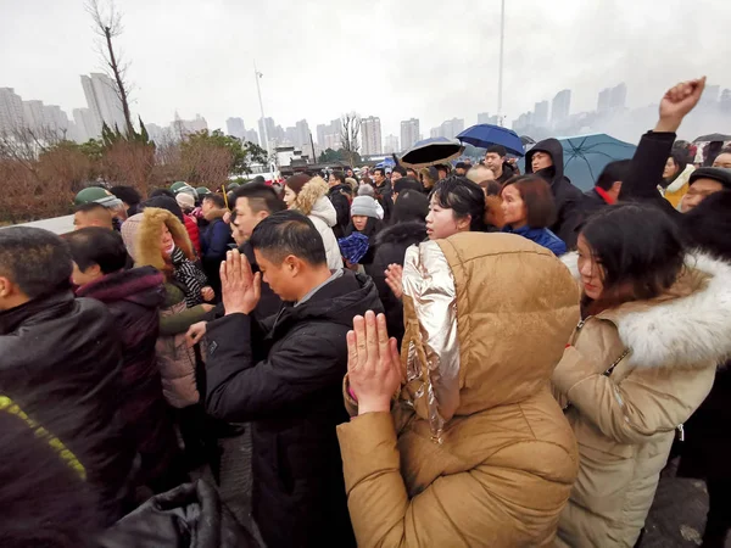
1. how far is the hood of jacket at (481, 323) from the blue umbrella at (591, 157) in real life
310.3 centimetres
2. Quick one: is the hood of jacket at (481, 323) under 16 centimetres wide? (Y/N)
N
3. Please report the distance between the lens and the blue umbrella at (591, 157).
329.5 centimetres
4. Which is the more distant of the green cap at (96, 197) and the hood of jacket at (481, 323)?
the green cap
